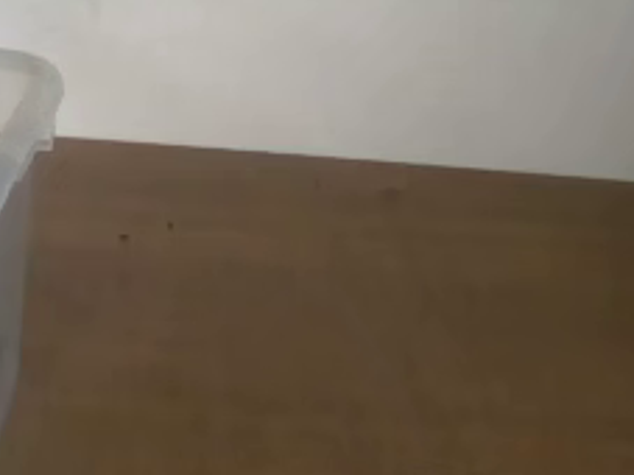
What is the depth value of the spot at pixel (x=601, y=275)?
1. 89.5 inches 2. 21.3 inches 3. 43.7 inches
2

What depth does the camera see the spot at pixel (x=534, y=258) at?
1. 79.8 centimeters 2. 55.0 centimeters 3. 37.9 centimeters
2

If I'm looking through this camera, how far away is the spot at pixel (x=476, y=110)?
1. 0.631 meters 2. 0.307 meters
1

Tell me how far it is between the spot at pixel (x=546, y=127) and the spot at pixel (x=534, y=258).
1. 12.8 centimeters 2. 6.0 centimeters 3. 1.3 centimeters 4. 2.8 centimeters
1

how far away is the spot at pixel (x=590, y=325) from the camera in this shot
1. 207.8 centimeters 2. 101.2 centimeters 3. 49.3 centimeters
3

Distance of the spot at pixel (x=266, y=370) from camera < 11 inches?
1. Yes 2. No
2

